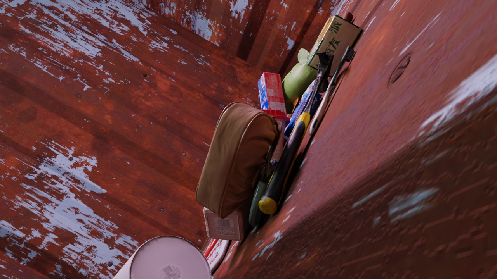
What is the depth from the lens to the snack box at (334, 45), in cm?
82.3
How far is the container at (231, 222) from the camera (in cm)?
74.1
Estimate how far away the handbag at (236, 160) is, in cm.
63.6
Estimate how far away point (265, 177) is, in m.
0.70
